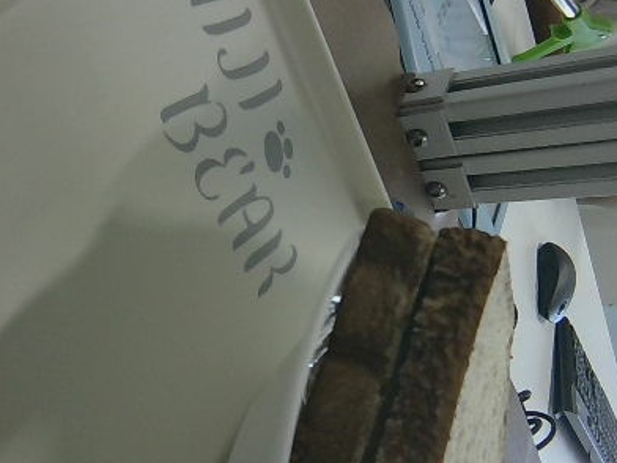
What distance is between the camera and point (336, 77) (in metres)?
0.287

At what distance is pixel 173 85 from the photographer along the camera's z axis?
0.218 metres

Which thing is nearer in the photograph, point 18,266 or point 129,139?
point 18,266

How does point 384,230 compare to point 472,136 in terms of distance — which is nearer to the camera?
point 384,230

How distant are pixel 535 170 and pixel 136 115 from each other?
0.740ft

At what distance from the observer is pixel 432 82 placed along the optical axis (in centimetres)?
36.6

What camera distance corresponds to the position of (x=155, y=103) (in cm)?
21.1

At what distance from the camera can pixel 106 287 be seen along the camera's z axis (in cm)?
19.1

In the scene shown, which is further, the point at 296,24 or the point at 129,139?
the point at 296,24

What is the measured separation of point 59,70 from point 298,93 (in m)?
0.118

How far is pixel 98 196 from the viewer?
19.0 cm

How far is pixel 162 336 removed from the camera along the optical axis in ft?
0.686

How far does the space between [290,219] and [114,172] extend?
0.091 m

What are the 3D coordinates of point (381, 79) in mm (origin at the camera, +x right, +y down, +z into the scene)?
(35, -72, 348)

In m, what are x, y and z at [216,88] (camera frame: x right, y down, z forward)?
(-0.030, -0.047, 0.237)

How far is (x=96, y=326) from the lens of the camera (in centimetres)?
18.7

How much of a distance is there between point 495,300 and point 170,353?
0.092 metres

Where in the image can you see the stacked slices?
(455,457)
